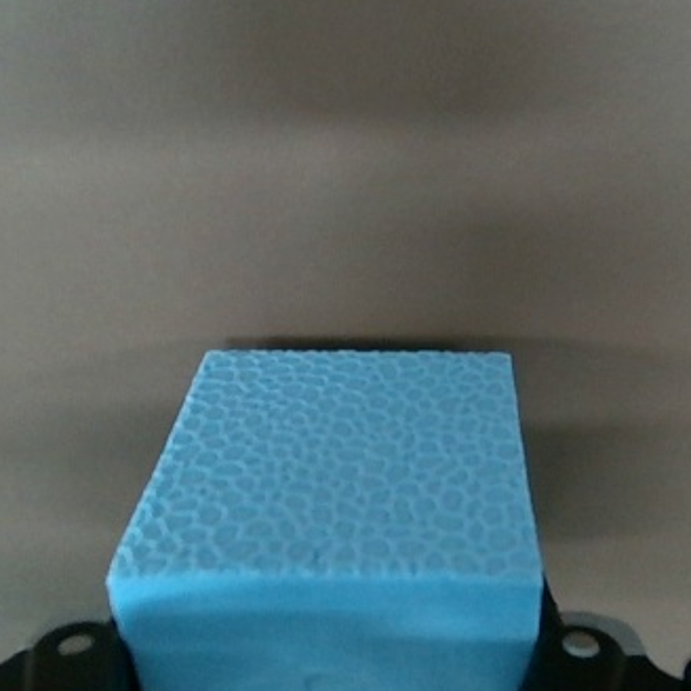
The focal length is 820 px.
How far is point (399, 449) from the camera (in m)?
0.132
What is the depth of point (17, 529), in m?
0.197
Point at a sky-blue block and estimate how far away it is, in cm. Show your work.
Position in the image: (323, 584)
Opposite edges: (116, 551), (538, 551)
Apparent span = 538 - 116 = 422 px
True span ≈ 5.8 cm
Depth = focal length × true span / apparent span = 820 × 5.8 / 422 = 11.3 cm
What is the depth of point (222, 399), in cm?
14.6
